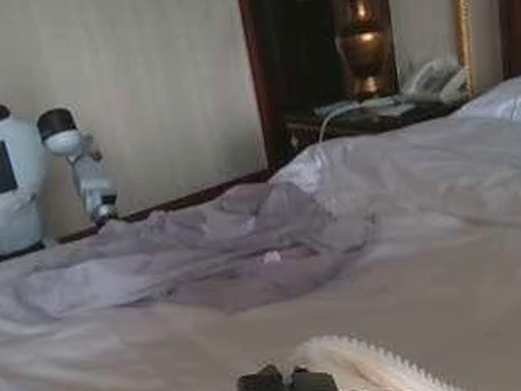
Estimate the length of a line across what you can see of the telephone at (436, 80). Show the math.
Actual size ~ 21.1 cm
Endpoints: (403, 80), (466, 80)
Size in the image = 466 - 403 = 63 px
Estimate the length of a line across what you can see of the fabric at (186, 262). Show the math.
Actual size ~ 62.8 cm
Endpoints: (29, 306), (362, 215)
Size in the image = sqrt((362 - 29)**2 + (306 - 215)**2) = 345 px
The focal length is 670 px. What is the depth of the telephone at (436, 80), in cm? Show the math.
Depth = focal length * actual size / size in the image = 670 * 21.1 / 63 = 224.4 cm
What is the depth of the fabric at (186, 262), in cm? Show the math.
Depth = focal length * actual size / size in the image = 670 * 62.8 / 345 = 122.0 cm
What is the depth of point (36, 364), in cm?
94.3
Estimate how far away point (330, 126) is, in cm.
232.5
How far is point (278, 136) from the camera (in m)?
3.840
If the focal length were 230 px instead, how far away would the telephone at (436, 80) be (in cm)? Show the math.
Depth = focal length * actual size / size in the image = 230 * 21.1 / 63 = 77.0 cm
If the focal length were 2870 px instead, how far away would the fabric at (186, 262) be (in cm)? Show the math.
Depth = focal length * actual size / size in the image = 2870 * 62.8 / 345 = 522.4 cm
